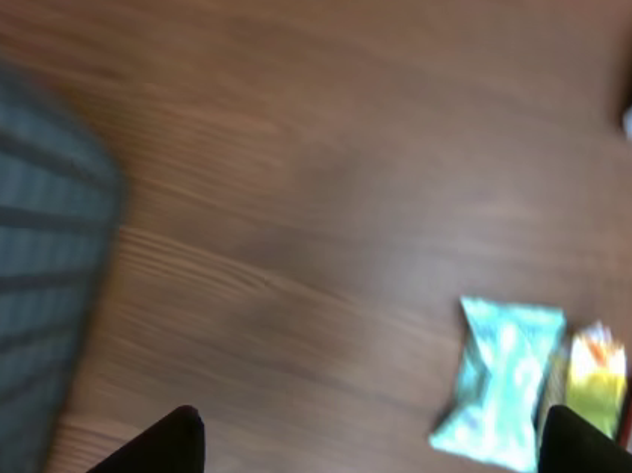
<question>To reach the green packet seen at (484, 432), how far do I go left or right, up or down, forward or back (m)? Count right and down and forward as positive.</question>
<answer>(0.100, 0.234, 0.229)</answer>
